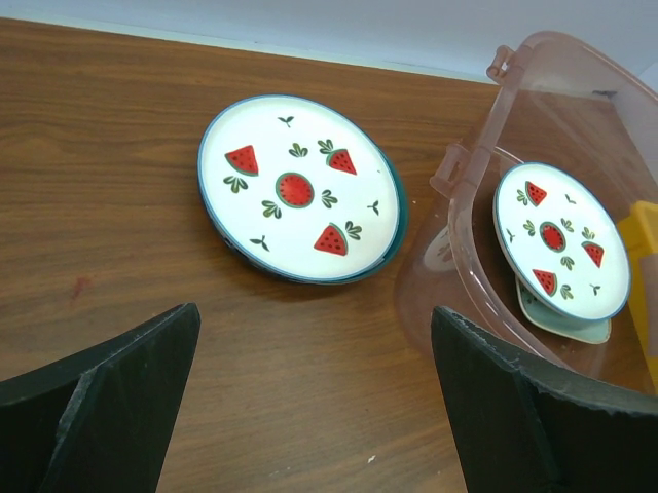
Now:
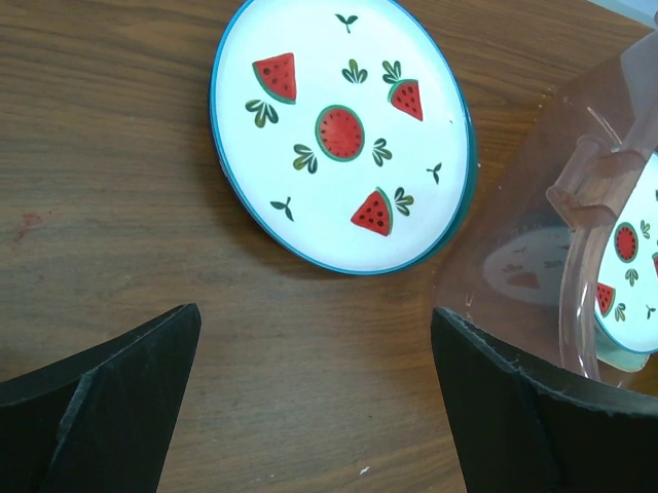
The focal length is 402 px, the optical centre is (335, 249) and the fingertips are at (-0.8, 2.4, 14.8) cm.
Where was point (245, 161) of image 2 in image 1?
[228, 215]
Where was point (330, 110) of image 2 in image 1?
[284, 176]
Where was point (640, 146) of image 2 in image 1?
[485, 142]
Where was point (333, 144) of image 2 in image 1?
[291, 197]
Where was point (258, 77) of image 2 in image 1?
[230, 162]
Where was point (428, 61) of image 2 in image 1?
[351, 136]
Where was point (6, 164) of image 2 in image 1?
[66, 248]
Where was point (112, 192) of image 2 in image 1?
[138, 257]
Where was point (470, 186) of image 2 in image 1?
[403, 212]
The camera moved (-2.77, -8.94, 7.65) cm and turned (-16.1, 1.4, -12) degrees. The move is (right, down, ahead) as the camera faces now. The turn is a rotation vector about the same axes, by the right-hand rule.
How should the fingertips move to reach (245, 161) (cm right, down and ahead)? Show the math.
In image 1: (228, 215)
Lens distortion: small
With the camera's turn undone = (228, 215) rotated by (16.1, -1.4, 12) degrees = (232, 70)
Parallax in y = 70 − 161 = -91 px
Pixels from centre = 70 − 249 = -179 px
Depth = (focal length × move down − pixels from centre × move ahead) ÷ parallax = (402 × (-8.94) − (-179) × 7.65) ÷ (-91) = (-3593.88 − (-1369.35)) ÷ (-91) = -2224.53 ÷ (-91) = 24.4 cm
Right of the camera = (x − centre x) × depth ÷ focal length = (245 − 335) × 24.4 ÷ 402 = -5.5 cm
Down from the camera = (y − centre y) × depth ÷ focal length = (161 − 249) × 24.4 ÷ 402 = -5.3 cm
From the fingertips = (right, down, depth) − fingertips = (-5.5, -5.3, 24.4) − (-0.8, 2.4, 14.8) = (-4.7, -7.7, 9.6) cm
If I closed now, would that point be between the fingertips? no
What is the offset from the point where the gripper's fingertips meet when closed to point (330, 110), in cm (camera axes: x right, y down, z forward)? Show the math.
In image 1: (284, 176)
Lens distortion: small
With the camera's turn undone = (284, 176) rotated by (16.1, -1.4, 12) degrees = (299, 38)
Parallax in y = 38 − 110 = -72 px
Pixels from centre = 38 − 249 = -211 px
Depth = (focal length × move down − pixels from centre × move ahead) ÷ parallax = (402 × (-8.94) − (-211) × 7.65) ÷ (-72) = (-3593.88 − (-1614.15)) ÷ (-72) = -1979.73 ÷ (-72) = 27.5 cm
Right of the camera = (x − centre x) × depth ÷ focal length = (330 − 335) × 27.5 ÷ 402 = -0.3 cm
Down from the camera = (y − centre y) × depth ÷ focal length = (110 − 249) × 27.5 ÷ 402 = -9.5 cm
From the fingertips = (right, down, depth) − fingertips = (-0.3, -9.5, 27.5) − (-0.8, 2.4, 14.8) = (0.5, -11.9, 12.7) cm
If I closed now, would that point be between the fingertips? no
